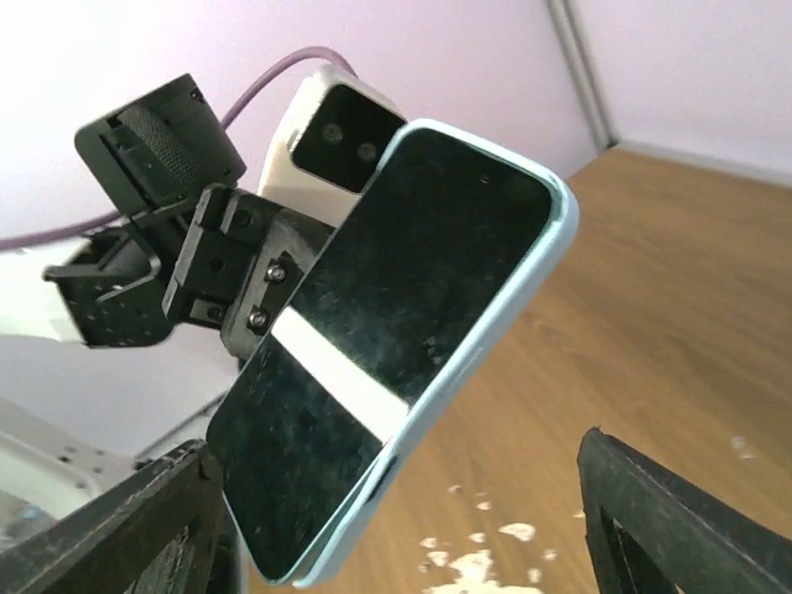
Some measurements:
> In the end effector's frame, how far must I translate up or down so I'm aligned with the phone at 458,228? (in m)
0.028 m up
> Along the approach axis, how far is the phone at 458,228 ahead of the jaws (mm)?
64 mm
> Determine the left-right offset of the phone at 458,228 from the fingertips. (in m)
0.017 m to the right
